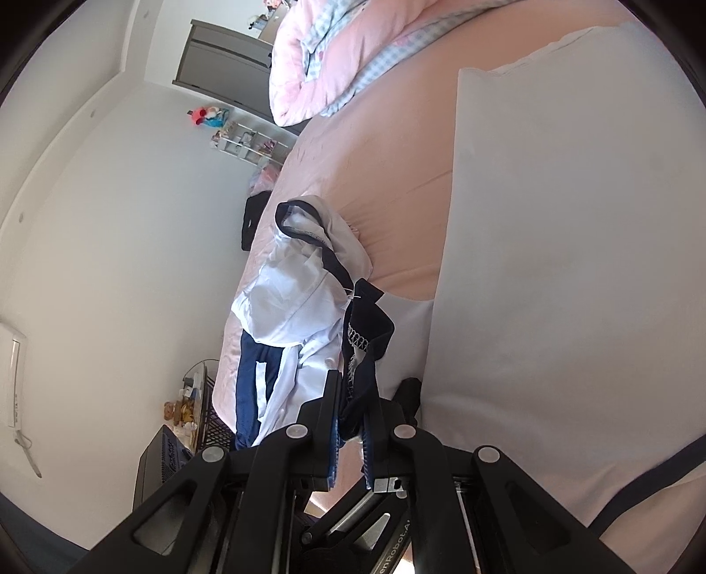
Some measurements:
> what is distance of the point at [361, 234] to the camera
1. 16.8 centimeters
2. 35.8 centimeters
2.
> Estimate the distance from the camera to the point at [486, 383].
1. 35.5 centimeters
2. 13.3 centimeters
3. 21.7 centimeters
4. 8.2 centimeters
2.
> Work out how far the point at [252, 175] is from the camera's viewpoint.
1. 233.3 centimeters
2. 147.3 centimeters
1.
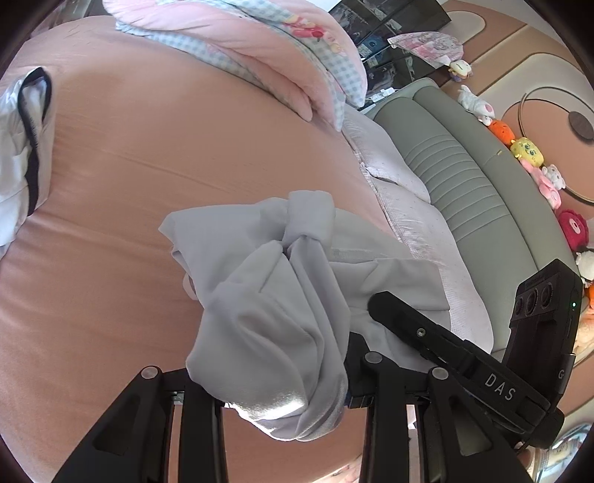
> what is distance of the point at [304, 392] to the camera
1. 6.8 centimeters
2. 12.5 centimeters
1.
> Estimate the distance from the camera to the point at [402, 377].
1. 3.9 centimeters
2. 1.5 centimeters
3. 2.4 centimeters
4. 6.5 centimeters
4.
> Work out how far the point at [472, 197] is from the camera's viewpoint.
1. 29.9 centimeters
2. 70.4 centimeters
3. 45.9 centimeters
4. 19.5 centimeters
2.
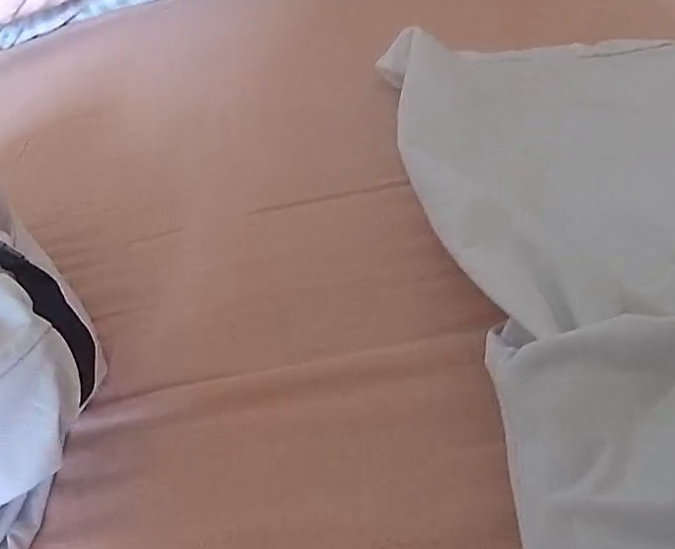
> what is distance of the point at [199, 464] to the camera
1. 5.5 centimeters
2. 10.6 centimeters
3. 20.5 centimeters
3.
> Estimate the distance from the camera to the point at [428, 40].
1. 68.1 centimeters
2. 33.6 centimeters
2.
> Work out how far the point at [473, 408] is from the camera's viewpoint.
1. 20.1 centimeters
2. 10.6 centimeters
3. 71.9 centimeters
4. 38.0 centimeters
1.
